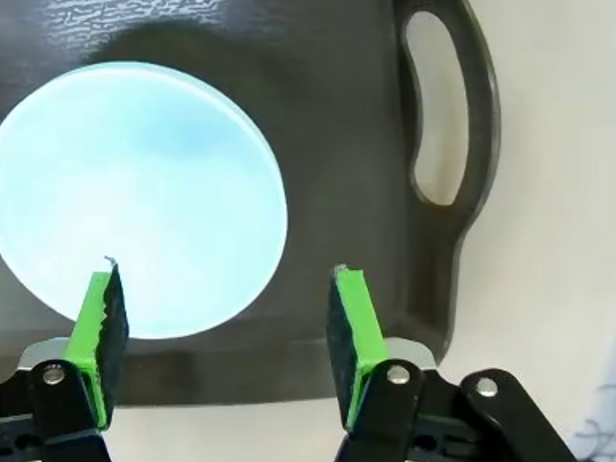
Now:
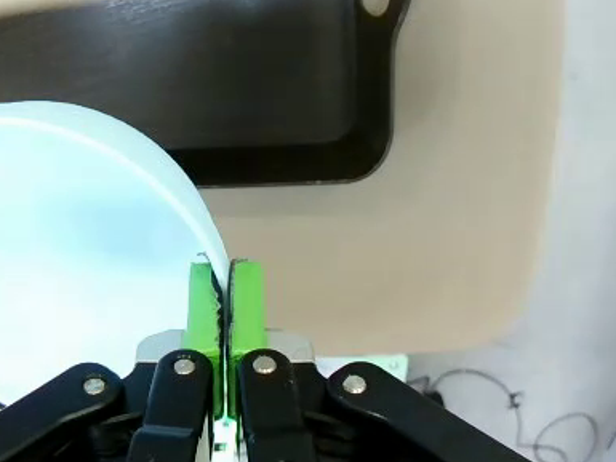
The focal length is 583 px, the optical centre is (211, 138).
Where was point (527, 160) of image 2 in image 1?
[598, 310]
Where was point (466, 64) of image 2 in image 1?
[540, 228]
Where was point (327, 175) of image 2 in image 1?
hidden
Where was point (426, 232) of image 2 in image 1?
hidden
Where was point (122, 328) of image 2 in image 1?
out of view
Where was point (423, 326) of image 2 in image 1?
out of view
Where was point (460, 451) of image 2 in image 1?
on the gripper
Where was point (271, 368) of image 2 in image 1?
on the gripper
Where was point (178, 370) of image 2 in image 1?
on the gripper
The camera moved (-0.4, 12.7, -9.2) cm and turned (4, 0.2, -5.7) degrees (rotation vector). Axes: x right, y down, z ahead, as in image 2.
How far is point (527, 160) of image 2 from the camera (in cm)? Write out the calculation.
Match in image 1: (598, 310)
Lens distortion: too large to triangulate
Estimated depth ≈ 36.4 cm
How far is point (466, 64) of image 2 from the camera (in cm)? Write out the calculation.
Match in image 1: (540, 228)
Lens distortion: too large to triangulate
Estimated depth ≈ 34.9 cm
